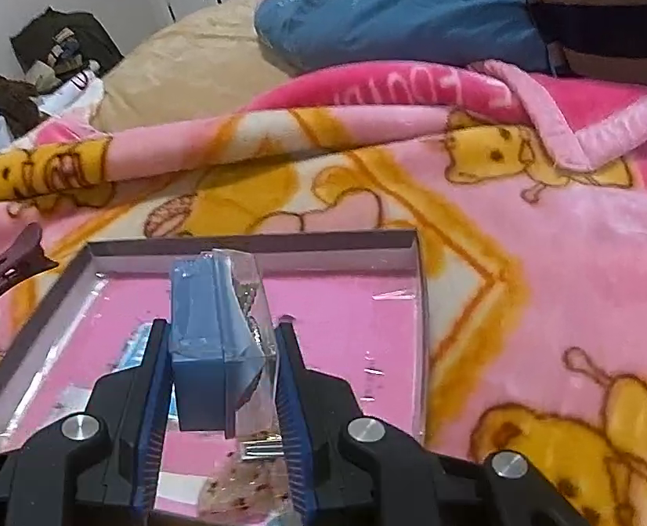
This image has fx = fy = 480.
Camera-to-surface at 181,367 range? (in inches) I'd estimate 4.1 in.
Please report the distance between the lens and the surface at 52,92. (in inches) Somewhere near 61.6 in.
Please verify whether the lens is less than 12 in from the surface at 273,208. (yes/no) no
